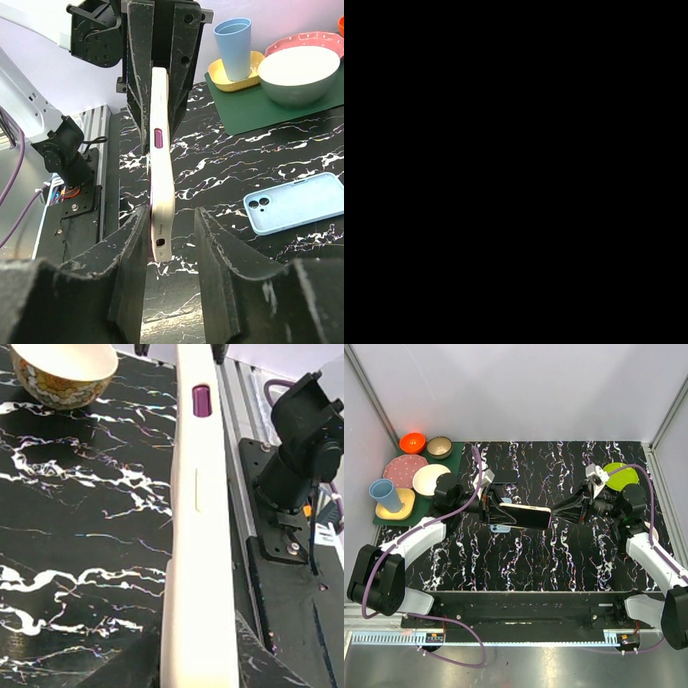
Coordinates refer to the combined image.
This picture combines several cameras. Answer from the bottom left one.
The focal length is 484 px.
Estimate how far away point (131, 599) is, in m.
0.434
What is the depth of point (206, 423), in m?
0.129
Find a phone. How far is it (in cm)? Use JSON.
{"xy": [201, 567], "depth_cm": 9.4}
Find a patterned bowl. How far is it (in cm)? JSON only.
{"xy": [62, 359], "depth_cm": 54.8}
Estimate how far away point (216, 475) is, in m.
0.113
